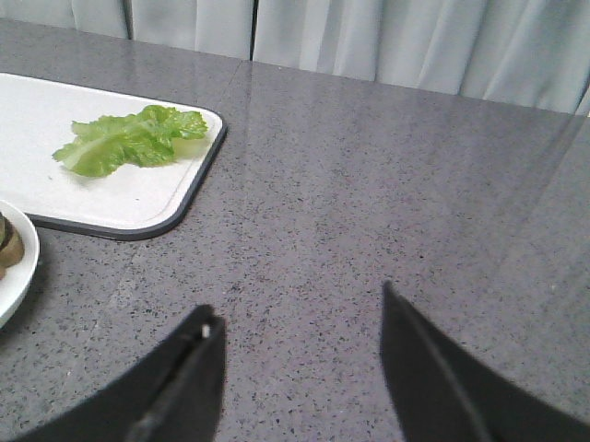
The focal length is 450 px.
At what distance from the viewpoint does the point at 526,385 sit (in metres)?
0.308

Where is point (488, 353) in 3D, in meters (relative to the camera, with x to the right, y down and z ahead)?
(0.139, 0.102, 0.325)

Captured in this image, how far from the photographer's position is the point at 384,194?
0.469 m

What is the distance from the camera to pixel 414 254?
1.314 feet

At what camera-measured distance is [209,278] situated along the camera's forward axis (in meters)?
0.346

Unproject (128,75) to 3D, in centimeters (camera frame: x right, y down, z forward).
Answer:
(-22.1, -18.3, 61.8)

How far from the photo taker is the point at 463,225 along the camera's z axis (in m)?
0.446

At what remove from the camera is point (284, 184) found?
46.0 cm

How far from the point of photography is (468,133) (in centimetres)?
61.6

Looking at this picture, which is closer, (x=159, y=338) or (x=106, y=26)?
(x=159, y=338)

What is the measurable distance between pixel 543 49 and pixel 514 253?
0.403 meters

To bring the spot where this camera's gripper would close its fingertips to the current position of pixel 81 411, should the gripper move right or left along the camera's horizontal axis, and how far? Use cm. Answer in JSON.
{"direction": "left", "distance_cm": 3.5}

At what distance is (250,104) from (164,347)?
1.757 ft

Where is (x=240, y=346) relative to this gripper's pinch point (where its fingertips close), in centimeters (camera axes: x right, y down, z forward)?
(-3.7, 5.8, 18.5)

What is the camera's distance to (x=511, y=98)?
2.349 ft

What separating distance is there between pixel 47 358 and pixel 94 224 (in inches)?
4.71

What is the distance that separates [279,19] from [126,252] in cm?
47.8

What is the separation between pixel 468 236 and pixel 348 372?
0.204 metres

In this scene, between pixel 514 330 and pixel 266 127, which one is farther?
pixel 266 127

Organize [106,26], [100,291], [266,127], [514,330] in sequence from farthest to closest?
[106,26]
[266,127]
[514,330]
[100,291]

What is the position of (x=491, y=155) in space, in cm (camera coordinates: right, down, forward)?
(25.1, -7.0, 57.5)

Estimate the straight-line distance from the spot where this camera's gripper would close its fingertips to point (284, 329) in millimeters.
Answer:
208

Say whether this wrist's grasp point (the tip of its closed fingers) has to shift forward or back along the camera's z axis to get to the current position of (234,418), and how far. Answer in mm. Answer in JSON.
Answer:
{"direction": "forward", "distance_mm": 147}

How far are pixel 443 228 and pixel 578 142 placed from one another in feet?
1.138

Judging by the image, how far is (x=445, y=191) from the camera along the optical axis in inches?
19.35

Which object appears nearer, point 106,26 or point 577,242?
point 577,242

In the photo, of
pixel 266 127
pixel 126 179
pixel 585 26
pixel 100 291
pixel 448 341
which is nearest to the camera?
pixel 448 341
